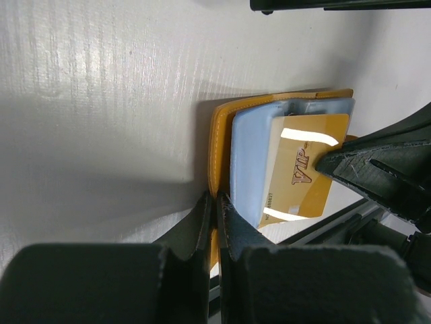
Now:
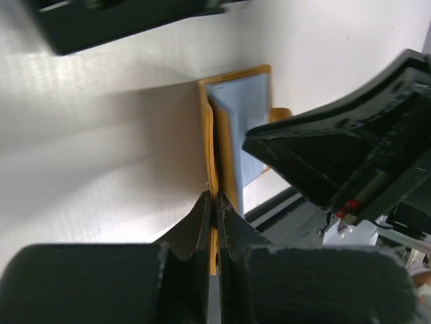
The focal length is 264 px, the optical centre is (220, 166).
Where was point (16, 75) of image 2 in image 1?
[185, 26]
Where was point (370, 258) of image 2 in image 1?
on the gripper
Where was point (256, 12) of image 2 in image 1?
[356, 42]
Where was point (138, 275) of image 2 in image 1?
on the gripper
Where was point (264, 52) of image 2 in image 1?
[350, 81]
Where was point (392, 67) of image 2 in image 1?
out of view
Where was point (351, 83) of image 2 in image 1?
hidden
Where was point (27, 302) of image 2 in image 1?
on the gripper
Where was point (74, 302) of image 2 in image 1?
on the gripper
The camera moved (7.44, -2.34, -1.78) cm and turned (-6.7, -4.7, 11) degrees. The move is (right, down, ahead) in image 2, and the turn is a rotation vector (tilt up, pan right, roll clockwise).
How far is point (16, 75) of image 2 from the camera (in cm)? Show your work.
In image 1: (185, 26)
Lens distortion: too large to triangulate
Depth ≈ 11.4 cm
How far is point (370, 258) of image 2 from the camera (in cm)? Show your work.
In image 1: it moves with the camera, so can't triangulate
Depth ≈ 3.2 cm
